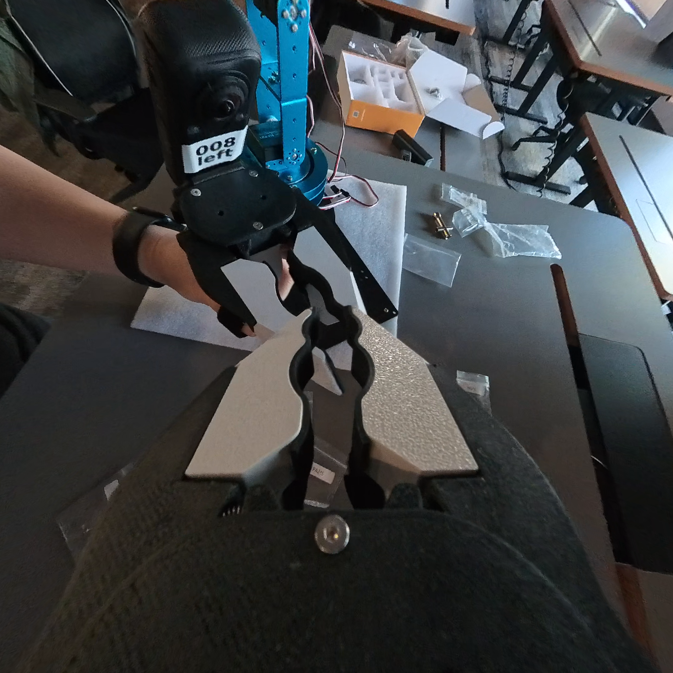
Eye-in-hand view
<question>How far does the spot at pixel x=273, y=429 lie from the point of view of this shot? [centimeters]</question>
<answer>Close to 7.4 cm.</answer>
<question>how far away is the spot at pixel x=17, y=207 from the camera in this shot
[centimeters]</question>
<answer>That's 22.6 cm.</answer>
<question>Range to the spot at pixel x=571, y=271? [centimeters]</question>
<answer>The camera is 43.1 cm from the spot at pixel x=571, y=271.</answer>
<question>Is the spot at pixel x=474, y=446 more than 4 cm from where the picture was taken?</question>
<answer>Yes.</answer>
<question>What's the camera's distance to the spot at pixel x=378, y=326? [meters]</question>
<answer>Roughly 0.117 m from the viewpoint.</answer>
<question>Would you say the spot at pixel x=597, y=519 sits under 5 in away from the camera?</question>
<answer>No.</answer>
